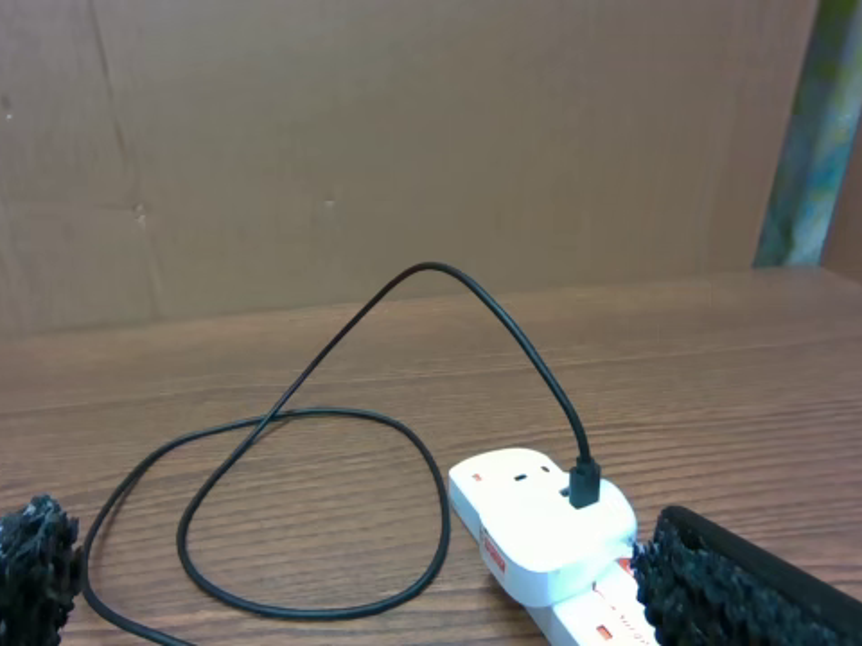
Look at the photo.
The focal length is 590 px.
tcp to the strip at pixel (546, 528) along the approach axis, how far -> 12.9 cm.
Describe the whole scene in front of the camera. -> A white power strip with a white adapter on it sits on a brown wood-grain surface, and a black cable rises from the adapter and loops across to the left. Dark, rough-textured gripper fingers show at the lower left and lower right edges. A plain tan panel stands behind, with a blue-green strip of something at the upper right.
left or right of the jaws: the strip at pixel (546, 528) -> Right.
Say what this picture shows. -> It shows a black cable plugged into a white adapter on a power strip, resting on a wooden surface between the dark fingers of a gripper.
